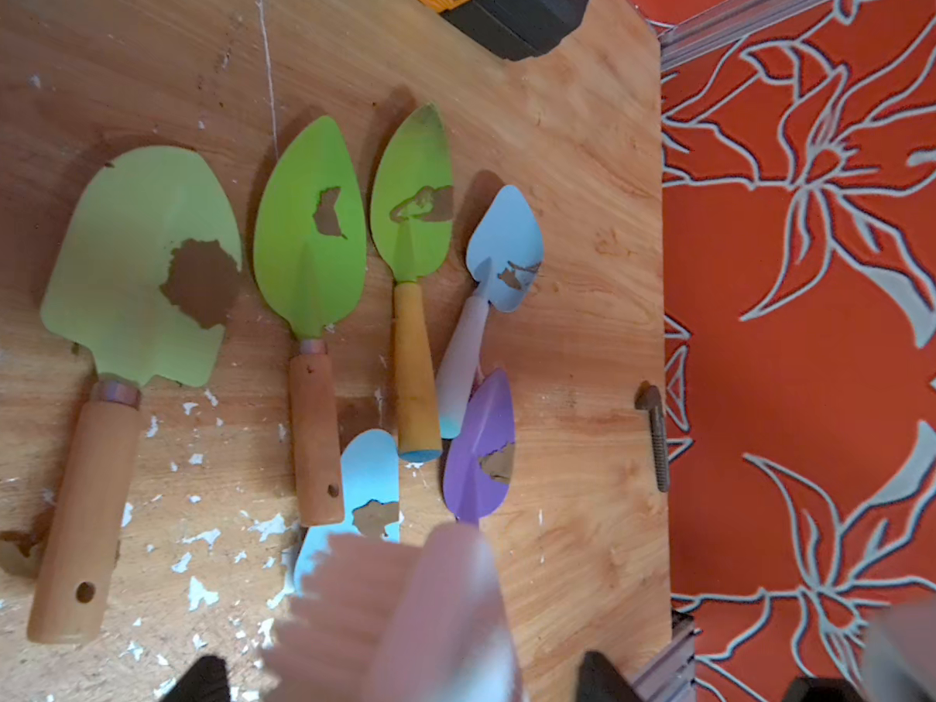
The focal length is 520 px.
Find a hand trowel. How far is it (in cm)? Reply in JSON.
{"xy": [145, 280], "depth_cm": 22.7}
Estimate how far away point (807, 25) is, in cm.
61.8
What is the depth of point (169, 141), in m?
0.24
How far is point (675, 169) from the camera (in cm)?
72.0
